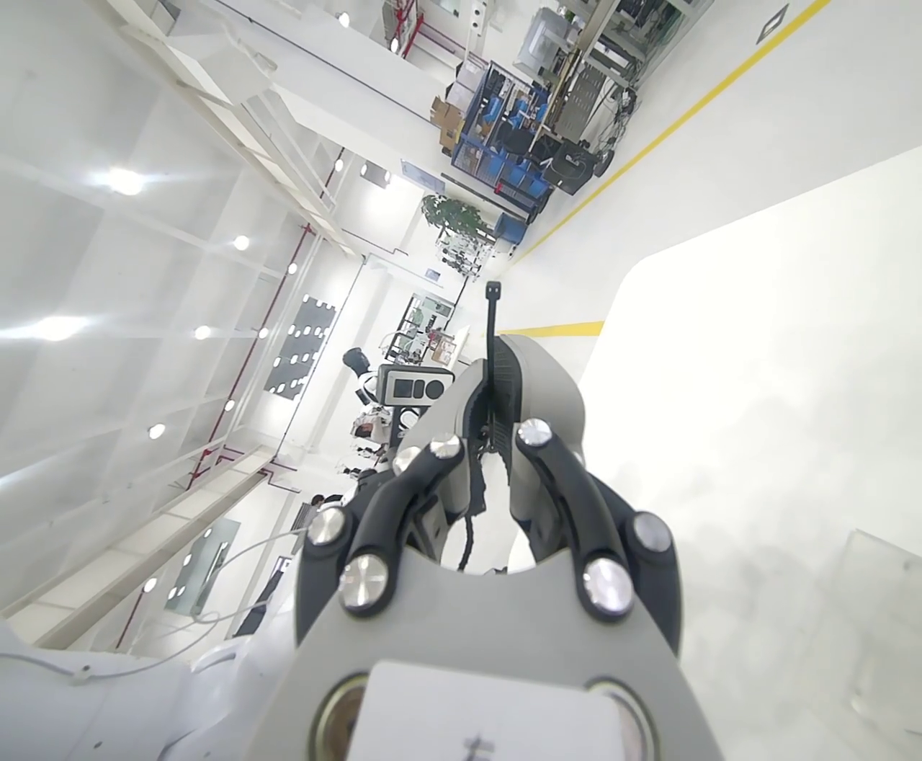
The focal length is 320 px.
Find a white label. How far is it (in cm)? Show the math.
Pixel: (490, 710)
Endpoints: (359, 711), (631, 711)
Size in pixels = 631 − 359 = 272 px
True size ≈ 3.8 cm
Distance from the camera = focal length × true size ÷ size in pixels = 320 × 3.8 ÷ 272 = 4.5 cm
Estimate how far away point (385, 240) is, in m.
6.491
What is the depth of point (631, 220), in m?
2.172
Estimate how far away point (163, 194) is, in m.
3.836
